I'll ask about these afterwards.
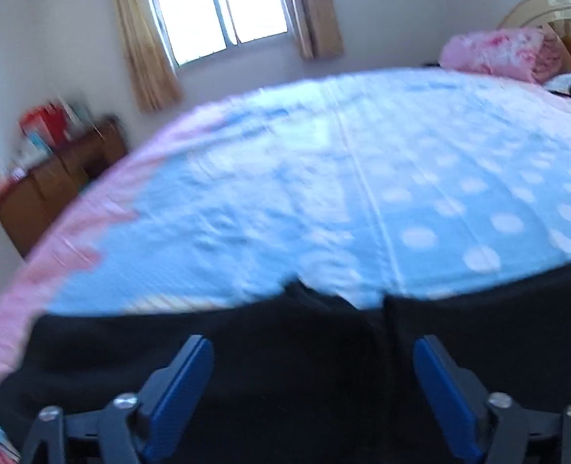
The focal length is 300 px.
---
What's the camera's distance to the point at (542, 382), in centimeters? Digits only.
9.9
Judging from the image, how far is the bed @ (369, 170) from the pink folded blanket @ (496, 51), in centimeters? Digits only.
114.7
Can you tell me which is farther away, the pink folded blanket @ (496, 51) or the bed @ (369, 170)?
pink folded blanket
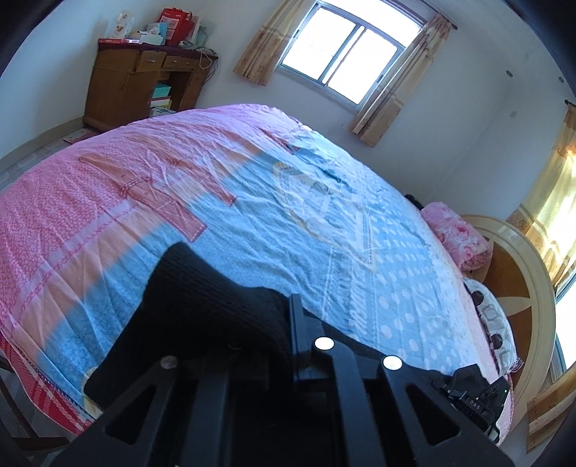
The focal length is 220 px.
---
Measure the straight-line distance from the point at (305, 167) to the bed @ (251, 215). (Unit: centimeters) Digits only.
39.9
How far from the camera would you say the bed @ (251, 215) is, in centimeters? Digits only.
38.9
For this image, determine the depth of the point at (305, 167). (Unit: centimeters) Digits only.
70.1
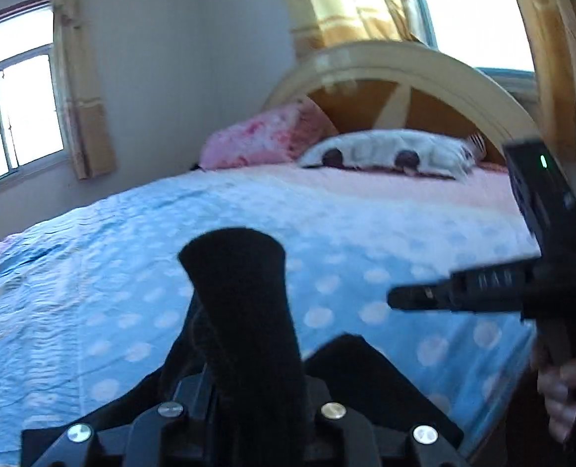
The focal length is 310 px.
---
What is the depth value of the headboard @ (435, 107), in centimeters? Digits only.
102.9
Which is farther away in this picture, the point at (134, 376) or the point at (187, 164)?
point at (187, 164)
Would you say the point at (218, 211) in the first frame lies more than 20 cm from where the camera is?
yes
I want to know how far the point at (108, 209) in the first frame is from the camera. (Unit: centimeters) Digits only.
47.6
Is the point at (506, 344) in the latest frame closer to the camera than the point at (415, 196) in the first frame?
yes
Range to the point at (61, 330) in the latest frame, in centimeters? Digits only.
29.8
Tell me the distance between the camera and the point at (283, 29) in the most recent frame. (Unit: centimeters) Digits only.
154.4
